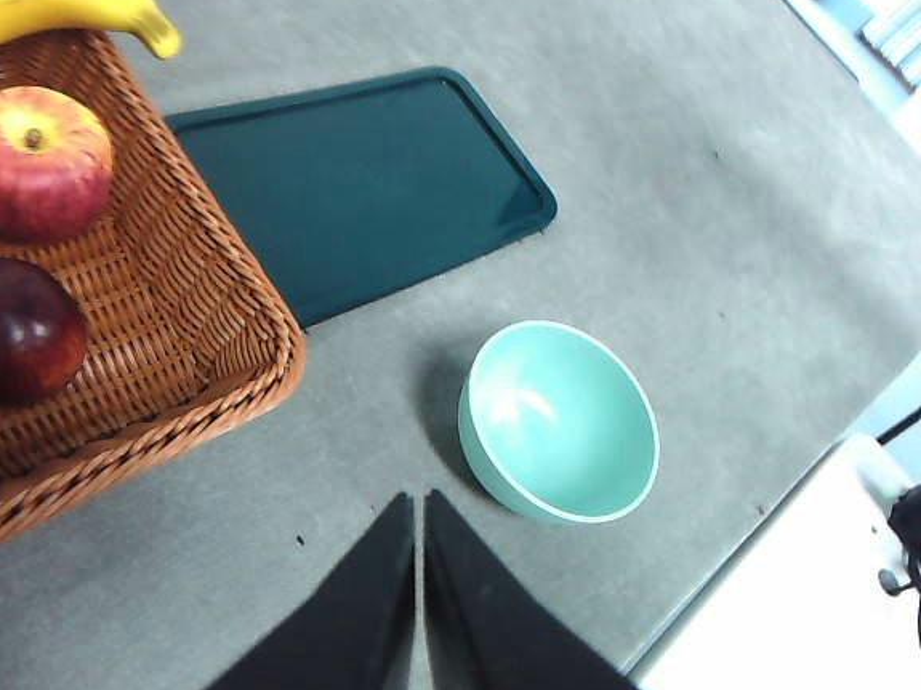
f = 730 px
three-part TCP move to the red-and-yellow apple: left 176 mm, up 32 mm and forward 234 mm
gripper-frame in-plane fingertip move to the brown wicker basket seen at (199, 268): left 114 mm and down 26 mm
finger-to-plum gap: 244 mm
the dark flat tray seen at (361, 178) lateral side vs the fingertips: left
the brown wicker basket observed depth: 373 mm
